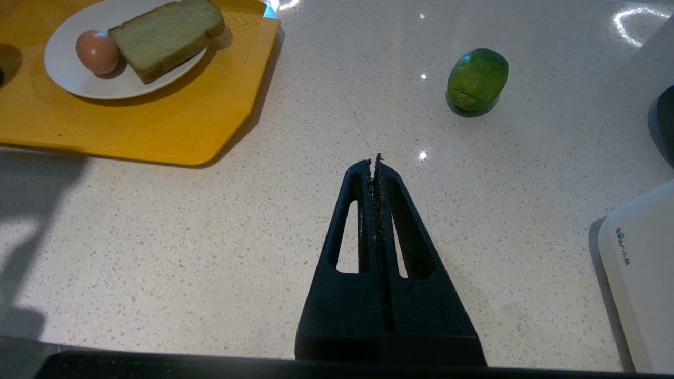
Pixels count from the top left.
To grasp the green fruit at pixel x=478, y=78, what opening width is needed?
0.06 m
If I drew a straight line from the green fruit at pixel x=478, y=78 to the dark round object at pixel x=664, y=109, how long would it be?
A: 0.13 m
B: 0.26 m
B
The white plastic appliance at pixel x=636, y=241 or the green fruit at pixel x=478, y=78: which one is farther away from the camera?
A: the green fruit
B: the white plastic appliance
A
